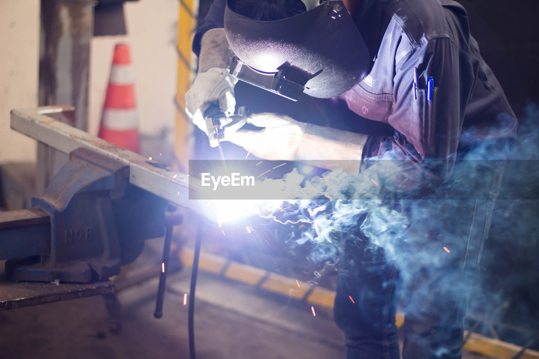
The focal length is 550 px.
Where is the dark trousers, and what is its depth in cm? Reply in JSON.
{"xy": [413, 280], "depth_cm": 147.6}
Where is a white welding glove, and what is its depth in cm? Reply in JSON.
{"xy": [300, 142], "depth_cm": 150.1}
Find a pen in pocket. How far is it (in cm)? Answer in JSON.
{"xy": [415, 83], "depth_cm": 126.5}
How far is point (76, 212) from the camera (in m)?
1.387
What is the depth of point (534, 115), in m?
1.852
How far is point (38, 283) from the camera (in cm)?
133.7
